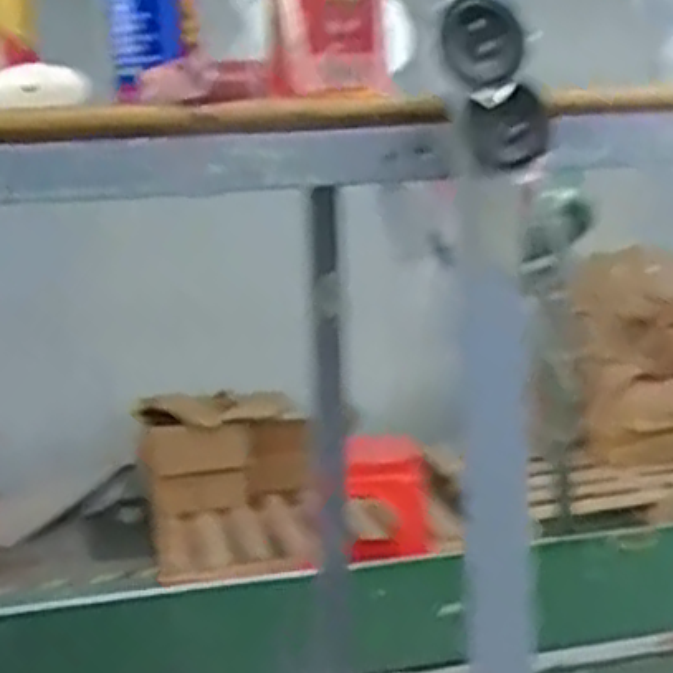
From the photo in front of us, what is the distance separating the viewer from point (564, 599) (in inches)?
74.51

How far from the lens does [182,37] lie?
75.2 cm

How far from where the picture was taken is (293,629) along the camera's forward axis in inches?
59.79

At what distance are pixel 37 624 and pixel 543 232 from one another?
106.0 cm

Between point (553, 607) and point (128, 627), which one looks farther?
point (553, 607)

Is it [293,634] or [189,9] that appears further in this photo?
[293,634]

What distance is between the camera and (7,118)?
604mm

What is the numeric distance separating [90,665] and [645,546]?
79.2 centimetres

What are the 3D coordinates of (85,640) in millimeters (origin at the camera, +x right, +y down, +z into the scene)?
(-328, 396, 1488)

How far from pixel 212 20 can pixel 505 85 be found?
27.6cm

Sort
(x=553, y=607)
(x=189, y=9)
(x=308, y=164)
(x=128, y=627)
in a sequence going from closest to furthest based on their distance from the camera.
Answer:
(x=308, y=164), (x=189, y=9), (x=128, y=627), (x=553, y=607)

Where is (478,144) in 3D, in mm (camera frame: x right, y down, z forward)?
(79, -106, 609)

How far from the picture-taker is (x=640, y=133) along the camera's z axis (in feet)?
2.21

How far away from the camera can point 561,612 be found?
1.86 meters

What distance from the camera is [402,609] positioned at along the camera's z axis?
4.959 ft

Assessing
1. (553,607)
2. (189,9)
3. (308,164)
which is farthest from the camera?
(553,607)

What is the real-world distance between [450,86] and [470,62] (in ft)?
0.07

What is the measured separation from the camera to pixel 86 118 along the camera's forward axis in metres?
0.62

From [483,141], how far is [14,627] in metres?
1.09

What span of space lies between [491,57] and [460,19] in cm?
2.8

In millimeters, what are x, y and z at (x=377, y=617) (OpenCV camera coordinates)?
(56, 374, 1504)

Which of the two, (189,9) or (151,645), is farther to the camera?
(151,645)

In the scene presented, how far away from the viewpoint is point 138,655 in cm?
151.7
